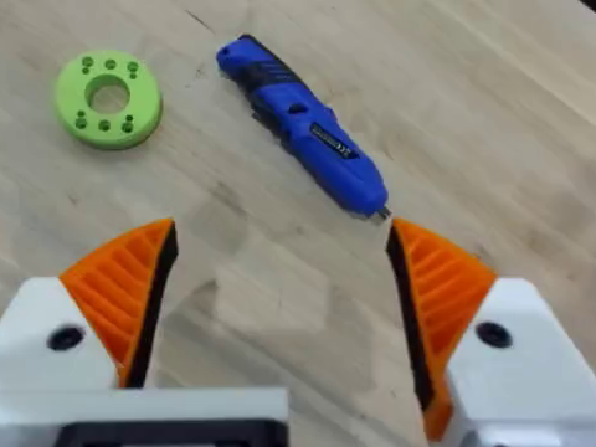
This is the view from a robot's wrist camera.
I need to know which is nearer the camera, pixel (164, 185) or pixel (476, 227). pixel (164, 185)
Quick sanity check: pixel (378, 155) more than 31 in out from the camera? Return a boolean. false
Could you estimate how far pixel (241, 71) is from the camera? 16.1 in
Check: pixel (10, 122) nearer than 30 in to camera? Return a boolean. true
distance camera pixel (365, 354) 16.5 in
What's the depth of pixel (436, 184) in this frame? 18.3 in
